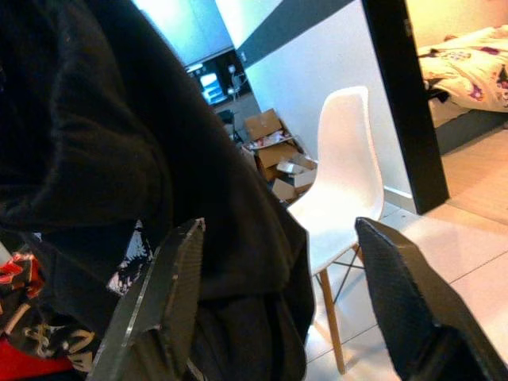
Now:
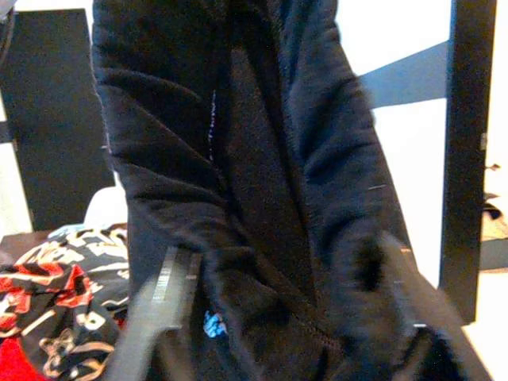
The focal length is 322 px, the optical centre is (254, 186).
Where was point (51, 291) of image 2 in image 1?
[17, 288]
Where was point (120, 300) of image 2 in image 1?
hidden
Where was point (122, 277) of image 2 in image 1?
hidden
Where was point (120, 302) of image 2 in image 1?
hidden
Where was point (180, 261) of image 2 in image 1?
on the gripper
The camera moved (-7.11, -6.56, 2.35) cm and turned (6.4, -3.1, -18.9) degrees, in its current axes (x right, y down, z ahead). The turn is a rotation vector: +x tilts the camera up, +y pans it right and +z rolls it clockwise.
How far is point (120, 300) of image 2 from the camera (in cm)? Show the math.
In image 1: hidden, so can't triangulate
Estimated depth ≈ 46.3 cm
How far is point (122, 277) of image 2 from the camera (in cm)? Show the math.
In image 1: hidden, so can't triangulate
Estimated depth ≈ 53.3 cm
